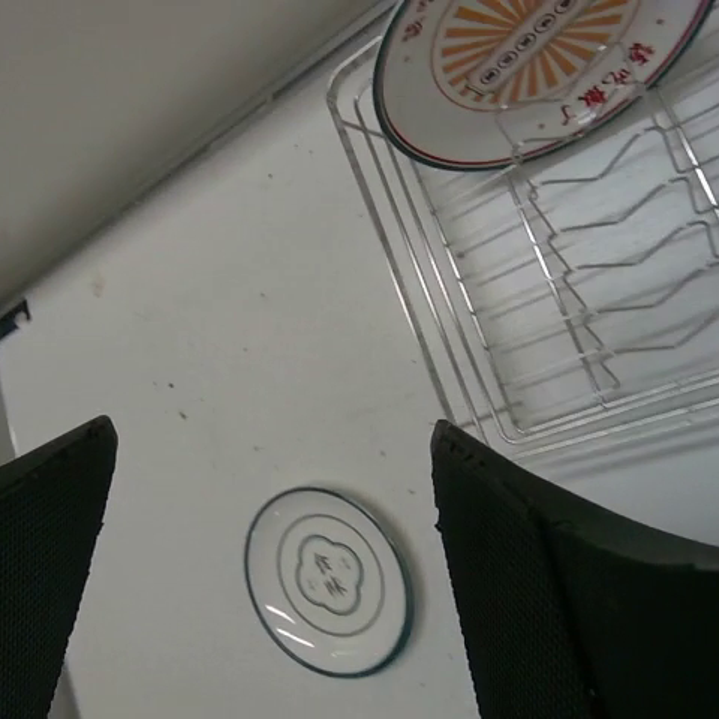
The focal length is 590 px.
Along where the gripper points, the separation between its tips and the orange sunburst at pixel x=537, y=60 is 320mm.
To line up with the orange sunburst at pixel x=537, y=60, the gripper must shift right.
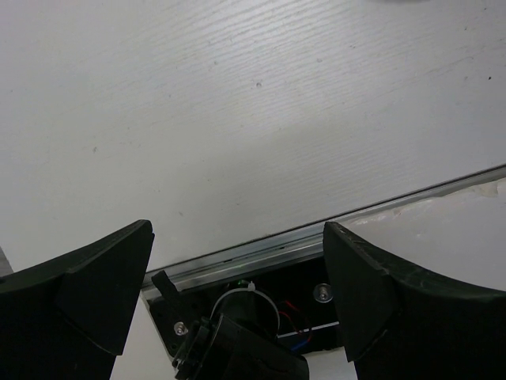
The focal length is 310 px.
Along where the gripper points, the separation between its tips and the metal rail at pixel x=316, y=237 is 71mm.
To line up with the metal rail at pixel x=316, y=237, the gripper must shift right.
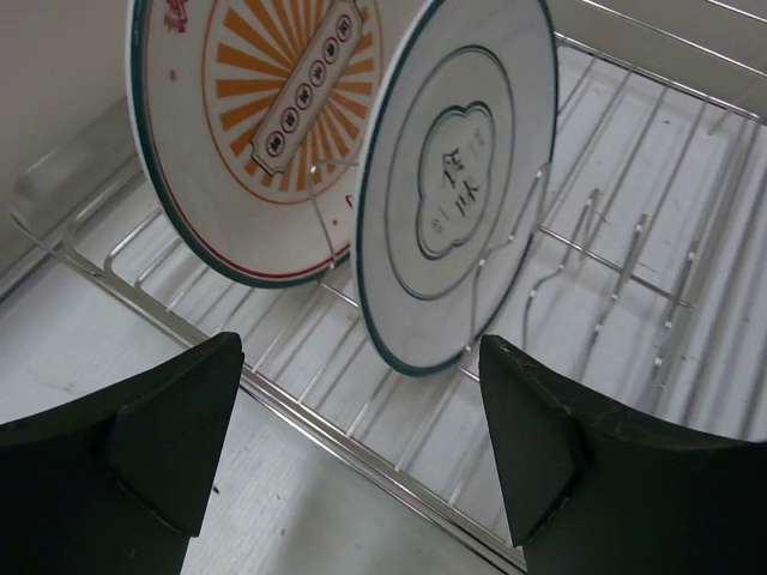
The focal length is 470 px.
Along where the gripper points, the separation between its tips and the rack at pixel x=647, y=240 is 154mm.
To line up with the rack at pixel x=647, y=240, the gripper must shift right.
